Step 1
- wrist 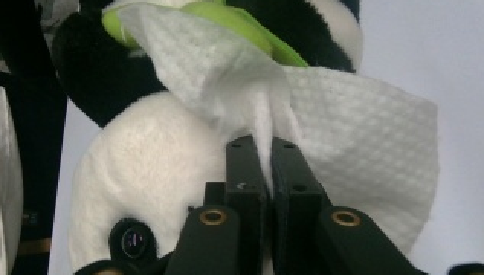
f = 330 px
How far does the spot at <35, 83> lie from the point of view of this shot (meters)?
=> 0.359 m
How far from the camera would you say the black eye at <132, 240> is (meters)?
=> 0.098 m
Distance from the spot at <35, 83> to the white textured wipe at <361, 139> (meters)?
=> 0.376 m
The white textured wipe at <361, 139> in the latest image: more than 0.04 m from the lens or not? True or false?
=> true
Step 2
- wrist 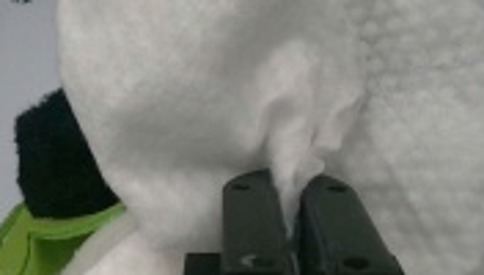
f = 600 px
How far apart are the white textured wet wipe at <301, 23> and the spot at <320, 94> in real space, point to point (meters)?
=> 0.014 m
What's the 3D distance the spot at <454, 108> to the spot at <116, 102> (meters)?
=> 0.067 m
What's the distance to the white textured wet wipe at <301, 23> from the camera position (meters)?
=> 0.113 m
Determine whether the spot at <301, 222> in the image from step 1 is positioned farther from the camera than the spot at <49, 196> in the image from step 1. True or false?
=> false
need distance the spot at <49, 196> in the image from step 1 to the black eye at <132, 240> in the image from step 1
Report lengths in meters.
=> 0.259 m
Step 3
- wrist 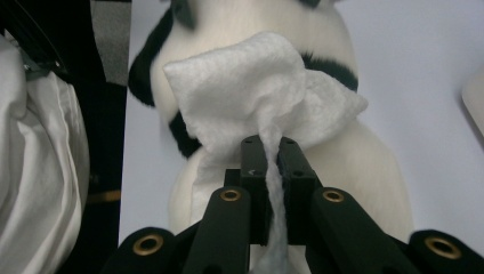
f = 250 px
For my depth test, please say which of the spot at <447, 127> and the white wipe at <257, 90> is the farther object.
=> the spot at <447, 127>
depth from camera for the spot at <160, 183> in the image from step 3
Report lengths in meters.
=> 0.214 m
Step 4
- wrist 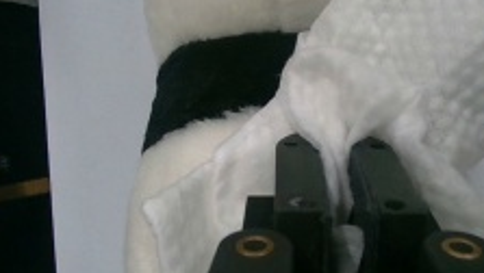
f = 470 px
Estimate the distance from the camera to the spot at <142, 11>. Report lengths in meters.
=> 0.307 m
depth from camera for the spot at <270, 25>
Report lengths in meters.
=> 0.166 m
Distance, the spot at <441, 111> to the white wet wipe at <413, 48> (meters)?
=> 0.018 m
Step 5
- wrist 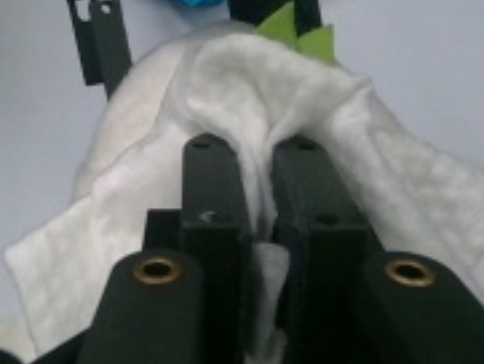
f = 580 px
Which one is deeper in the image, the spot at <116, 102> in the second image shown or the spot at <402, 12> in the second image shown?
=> the spot at <402, 12> in the second image shown
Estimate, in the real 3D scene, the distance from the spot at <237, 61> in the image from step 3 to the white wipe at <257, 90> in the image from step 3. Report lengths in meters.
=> 0.016 m
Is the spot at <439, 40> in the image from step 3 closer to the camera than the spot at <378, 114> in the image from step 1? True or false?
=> false
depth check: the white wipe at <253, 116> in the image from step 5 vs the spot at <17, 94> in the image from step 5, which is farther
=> the spot at <17, 94> in the image from step 5
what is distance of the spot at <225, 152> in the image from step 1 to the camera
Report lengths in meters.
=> 0.101 m
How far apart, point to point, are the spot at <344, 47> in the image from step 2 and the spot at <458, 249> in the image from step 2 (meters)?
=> 0.045 m
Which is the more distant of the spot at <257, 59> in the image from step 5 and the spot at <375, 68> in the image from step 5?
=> the spot at <375, 68> in the image from step 5
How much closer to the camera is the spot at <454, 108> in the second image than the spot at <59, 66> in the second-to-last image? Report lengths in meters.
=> 0.170 m
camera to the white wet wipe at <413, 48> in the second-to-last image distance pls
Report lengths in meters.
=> 0.119 m
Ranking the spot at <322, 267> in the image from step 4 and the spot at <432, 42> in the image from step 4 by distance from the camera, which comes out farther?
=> the spot at <432, 42> in the image from step 4
